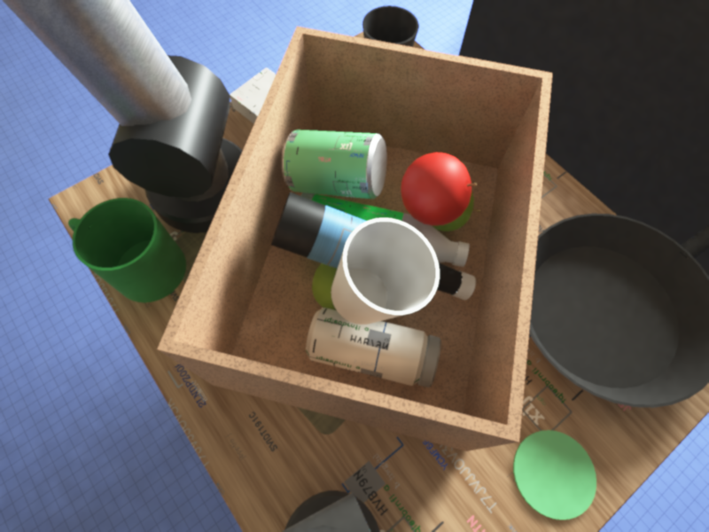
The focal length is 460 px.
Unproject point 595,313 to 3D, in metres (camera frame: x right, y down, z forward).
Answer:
(0.302, 0.059, 0.572)

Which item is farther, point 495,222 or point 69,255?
point 69,255

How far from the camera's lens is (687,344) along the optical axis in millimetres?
548

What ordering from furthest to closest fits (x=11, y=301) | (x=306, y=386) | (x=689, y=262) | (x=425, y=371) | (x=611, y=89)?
(x=11, y=301) > (x=611, y=89) > (x=689, y=262) > (x=425, y=371) > (x=306, y=386)

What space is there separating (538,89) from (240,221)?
0.365 meters

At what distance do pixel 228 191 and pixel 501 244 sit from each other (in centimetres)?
30.8

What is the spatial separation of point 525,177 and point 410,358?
22.7 cm

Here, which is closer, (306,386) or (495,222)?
(306,386)

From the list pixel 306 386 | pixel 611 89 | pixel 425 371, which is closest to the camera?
pixel 306 386

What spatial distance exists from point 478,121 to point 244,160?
31.2 cm

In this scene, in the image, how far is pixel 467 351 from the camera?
1.807ft

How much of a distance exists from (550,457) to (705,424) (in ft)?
4.047

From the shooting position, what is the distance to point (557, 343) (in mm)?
555

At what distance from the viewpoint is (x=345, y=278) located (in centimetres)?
38.1

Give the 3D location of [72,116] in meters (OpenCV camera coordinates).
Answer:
(-1.130, -0.598, 1.824)

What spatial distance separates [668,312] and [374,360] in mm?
386

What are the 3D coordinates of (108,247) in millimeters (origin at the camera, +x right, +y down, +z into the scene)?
(-304, -22, 564)

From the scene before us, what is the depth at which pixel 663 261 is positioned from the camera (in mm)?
582

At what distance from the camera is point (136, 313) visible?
22.38 inches

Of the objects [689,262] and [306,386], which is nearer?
[306,386]

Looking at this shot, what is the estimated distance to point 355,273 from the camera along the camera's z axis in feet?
1.555

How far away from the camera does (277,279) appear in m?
0.586

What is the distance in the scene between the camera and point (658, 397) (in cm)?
50.1
